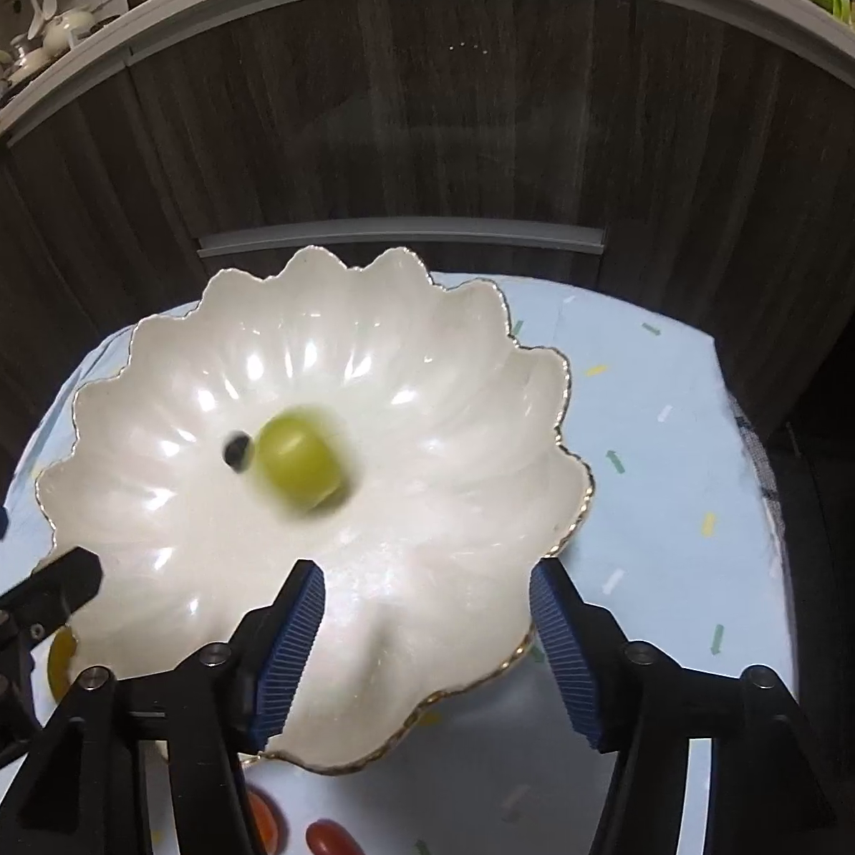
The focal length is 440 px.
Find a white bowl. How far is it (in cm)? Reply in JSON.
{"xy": [470, 487], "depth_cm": 22.0}
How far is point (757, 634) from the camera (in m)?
0.162
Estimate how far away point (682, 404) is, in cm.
24.3
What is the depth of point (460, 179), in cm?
44.5
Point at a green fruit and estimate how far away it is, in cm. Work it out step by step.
Pixel: (295, 457)
Edge pixels: (273, 418), (320, 503)
Apparent span = sqrt((320 - 273)^2 + (503 - 418)^2) = 97 px
True span ≈ 4.8 cm
Depth = focal length * true span / apparent span = 440 * 4.8 / 97 = 21.8 cm
